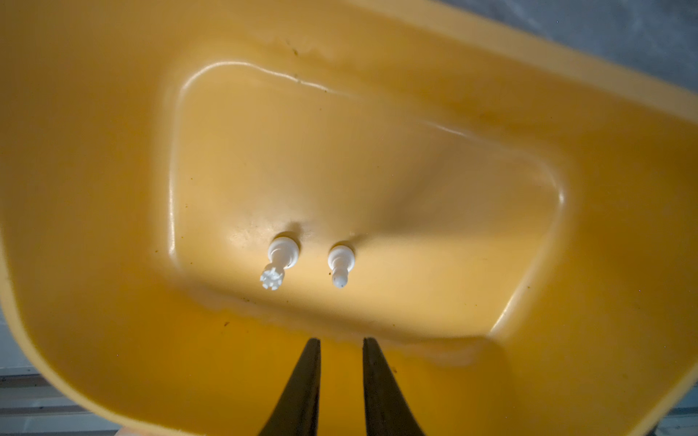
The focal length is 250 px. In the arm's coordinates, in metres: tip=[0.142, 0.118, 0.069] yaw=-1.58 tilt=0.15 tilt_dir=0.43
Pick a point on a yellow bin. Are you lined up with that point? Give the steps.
Yellow bin: at (396, 128)
Spot straight below the gripper: (342, 293)
Error right in the image: about 0.026 m
Error up in the image: about 0.075 m
Image right, in the arm's axes = (cos(yaw), sin(yaw)) = (cos(-1.58), sin(-1.58)) = (-0.009, -1.000)
Image up, in the arm's axes = (-sin(yaw), cos(yaw)) = (1.000, -0.009)
Move = error right * image right + error up * image up = 0.026 * (-0.009, -1.000) + 0.075 * (1.000, -0.009) = (0.075, -0.027) m
Goal = tip + move = (0.142, 0.118) + (0.075, -0.027) = (0.217, 0.091) m
Length of the move = sqrt(0.075^2 + (-0.027)^2) = 0.080 m
Lined up (within 0.02 m)? 0.080 >= 0.02, so no
